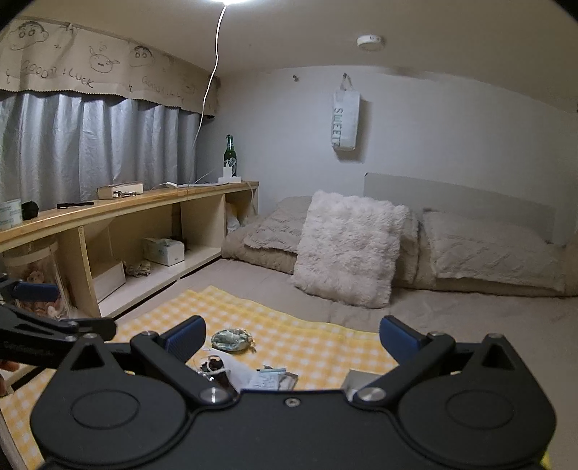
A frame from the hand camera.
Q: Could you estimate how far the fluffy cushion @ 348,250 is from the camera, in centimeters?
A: ~86.4 centimeters.
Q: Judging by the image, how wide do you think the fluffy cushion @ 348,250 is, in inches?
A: ~13.5 inches.
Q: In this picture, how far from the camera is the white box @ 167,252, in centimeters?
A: ~91.7 centimeters.
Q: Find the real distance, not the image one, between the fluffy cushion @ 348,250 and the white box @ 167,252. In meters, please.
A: ~0.645 meters.
